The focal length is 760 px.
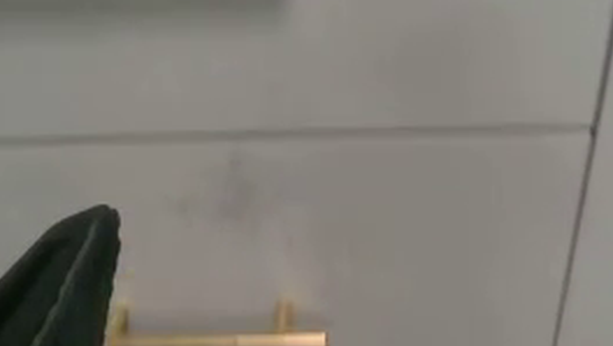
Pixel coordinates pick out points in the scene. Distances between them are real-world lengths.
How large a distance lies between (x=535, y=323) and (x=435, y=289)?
7.4 cm

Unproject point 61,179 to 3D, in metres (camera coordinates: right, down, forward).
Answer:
(-0.124, 0.004, 0.398)

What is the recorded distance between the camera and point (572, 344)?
47.8cm

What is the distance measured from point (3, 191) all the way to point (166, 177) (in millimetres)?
86

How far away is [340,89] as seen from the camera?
365 mm

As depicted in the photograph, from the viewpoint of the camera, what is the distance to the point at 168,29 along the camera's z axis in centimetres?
34.7

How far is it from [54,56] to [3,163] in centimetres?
7.2

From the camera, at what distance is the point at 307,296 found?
44.8 centimetres

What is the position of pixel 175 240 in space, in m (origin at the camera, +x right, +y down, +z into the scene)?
(-0.072, 0.038, 0.423)

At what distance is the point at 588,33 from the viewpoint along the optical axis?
0.344m

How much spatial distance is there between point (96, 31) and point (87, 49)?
0.035 ft

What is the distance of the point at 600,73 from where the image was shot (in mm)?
356

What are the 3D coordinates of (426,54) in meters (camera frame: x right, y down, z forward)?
(0.055, -0.054, 0.353)

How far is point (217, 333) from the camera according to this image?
0.468 meters

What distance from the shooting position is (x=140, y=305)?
45.5cm

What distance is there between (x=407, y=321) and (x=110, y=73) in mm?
229

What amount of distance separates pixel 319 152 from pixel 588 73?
135 millimetres

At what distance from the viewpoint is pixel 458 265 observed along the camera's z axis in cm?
43.3
